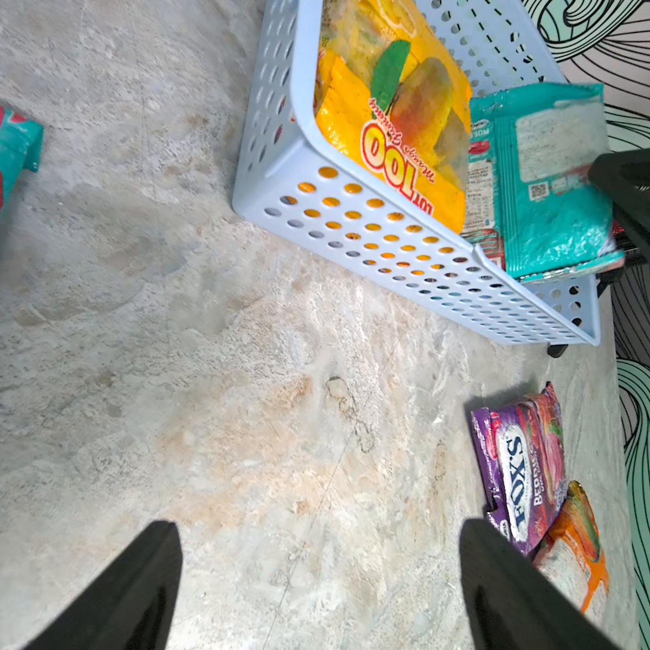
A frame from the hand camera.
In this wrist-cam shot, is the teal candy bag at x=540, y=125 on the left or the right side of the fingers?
right
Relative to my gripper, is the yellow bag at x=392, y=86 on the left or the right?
right
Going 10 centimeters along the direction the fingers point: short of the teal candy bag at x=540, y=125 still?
yes
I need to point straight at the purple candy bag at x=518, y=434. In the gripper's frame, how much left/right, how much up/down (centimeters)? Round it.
right 18 centimeters; down 14 centimeters
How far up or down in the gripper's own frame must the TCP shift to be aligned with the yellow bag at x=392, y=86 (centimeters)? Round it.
up 11 centimeters
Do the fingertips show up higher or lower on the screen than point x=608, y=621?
higher
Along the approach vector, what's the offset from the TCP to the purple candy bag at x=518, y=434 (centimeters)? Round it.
19 centimeters
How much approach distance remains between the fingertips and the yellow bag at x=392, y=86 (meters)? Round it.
0.19 meters
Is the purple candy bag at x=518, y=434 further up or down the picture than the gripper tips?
up
